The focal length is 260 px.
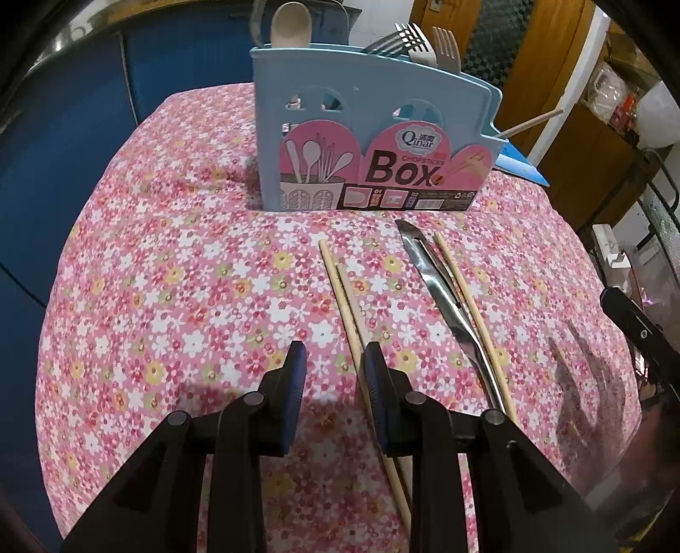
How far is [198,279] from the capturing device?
0.139 m

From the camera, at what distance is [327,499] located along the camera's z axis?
0.091 m

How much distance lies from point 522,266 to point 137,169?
0.362m

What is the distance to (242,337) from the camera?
12.7 centimetres

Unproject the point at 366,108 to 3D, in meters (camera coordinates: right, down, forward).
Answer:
(0.015, -0.098, 0.121)

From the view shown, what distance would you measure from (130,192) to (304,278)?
0.188m

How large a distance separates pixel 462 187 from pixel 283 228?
0.144 meters

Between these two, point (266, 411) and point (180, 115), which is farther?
point (180, 115)

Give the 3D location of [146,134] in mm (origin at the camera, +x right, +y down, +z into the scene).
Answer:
(-242, -188, 220)

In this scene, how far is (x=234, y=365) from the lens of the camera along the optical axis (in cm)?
11.9

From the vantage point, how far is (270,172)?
0.509 ft

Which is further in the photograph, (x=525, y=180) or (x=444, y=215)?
(x=525, y=180)

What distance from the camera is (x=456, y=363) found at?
13.5 centimetres

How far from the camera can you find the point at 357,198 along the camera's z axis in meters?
0.179

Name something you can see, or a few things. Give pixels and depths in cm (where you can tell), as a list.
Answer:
- spoon [291, 23]
- light blue utensil box [374, 141]: 13.9 cm
- steel knife [446, 293]: 15.4 cm

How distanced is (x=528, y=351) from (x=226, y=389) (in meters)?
0.189

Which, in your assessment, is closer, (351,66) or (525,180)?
(351,66)

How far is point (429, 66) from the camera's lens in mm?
99
